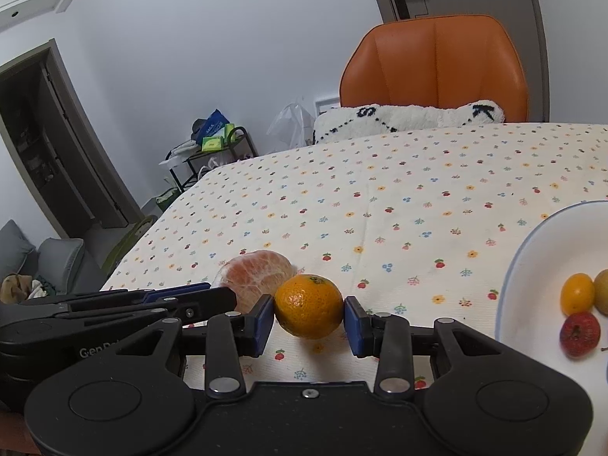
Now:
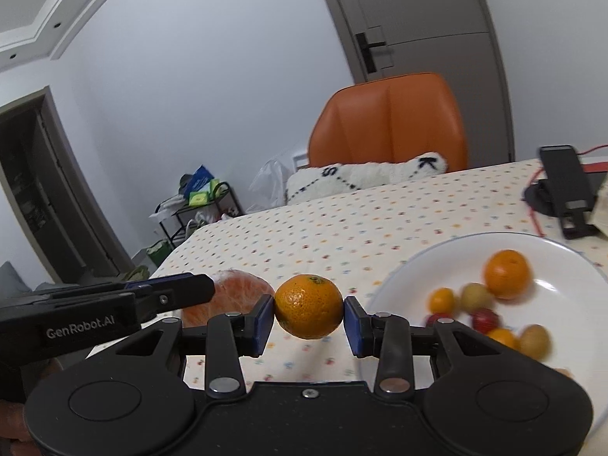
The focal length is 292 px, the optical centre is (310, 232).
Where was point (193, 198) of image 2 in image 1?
[206, 144]
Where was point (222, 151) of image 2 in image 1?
[238, 95]
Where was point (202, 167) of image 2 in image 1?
[216, 111]
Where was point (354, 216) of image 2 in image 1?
[417, 159]
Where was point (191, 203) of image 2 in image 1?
[204, 148]
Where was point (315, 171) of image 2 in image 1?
[349, 111]
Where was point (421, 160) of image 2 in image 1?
[475, 107]
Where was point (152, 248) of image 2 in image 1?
[162, 196]
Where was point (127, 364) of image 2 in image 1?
on the gripper
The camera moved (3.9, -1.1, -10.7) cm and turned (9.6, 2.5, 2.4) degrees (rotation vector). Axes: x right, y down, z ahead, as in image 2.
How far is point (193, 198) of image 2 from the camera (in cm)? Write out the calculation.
Same point in image 1: (206, 144)
Lens distortion: too large to triangulate
Estimated depth ≈ 183.9 cm
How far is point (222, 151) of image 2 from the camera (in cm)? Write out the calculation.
Same point in image 1: (238, 95)
Lens distortion: too large to triangulate
Estimated depth ≈ 185.5 cm
